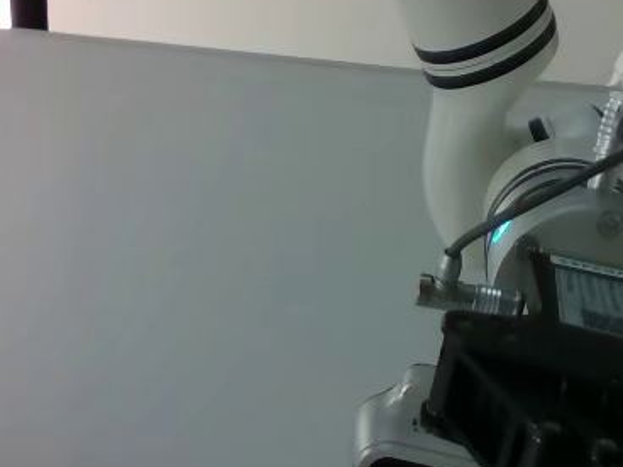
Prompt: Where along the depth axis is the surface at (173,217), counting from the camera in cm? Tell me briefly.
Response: That's 83.0 cm.

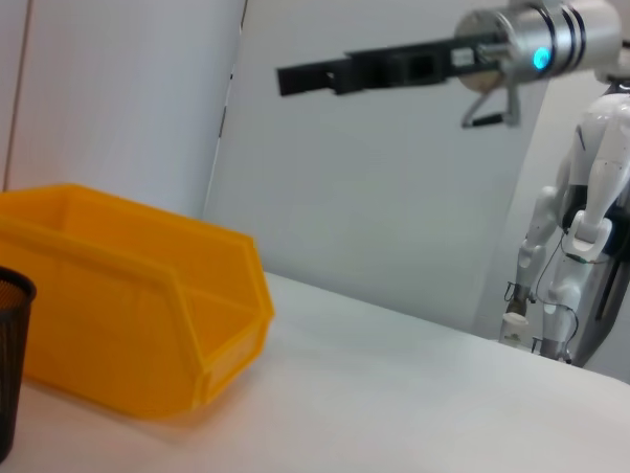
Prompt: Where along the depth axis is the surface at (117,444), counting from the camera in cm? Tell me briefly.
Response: That's 42.9 cm.

